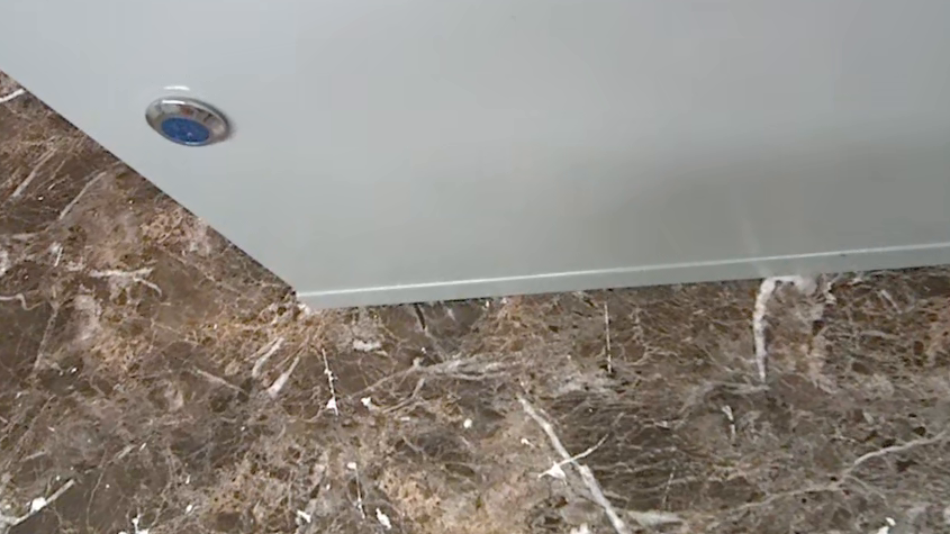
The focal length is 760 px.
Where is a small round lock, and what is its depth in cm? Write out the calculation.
Position in the image: (188, 121)
Edge pixels: (146, 110), (228, 134)
Apparent size = sqrt((228 - 146)^2 + (134 - 110)^2) = 85 px
Actual size ≈ 2.7 cm
Distance = focal length * actual size / apparent size = 760 * 2.7 / 85 = 24.1 cm
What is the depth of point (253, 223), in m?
0.324
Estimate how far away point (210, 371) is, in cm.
41.7
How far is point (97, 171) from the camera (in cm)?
51.5
